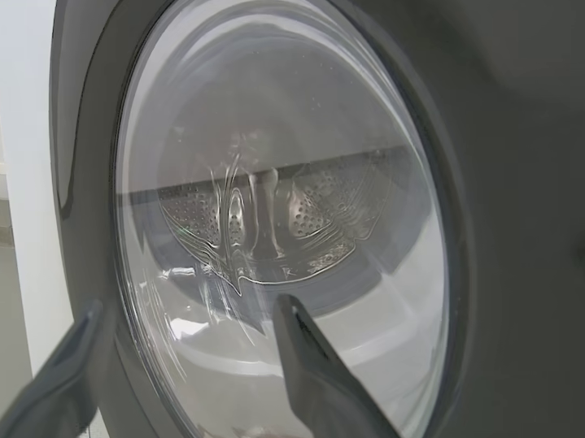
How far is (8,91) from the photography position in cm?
33.4

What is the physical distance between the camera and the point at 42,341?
0.425 m

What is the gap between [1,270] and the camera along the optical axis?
3.021ft

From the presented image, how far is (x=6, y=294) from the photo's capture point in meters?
0.828

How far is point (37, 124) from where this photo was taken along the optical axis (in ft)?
1.140

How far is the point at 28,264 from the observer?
39.2 centimetres

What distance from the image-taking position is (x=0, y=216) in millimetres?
1038

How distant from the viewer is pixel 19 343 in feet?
2.299
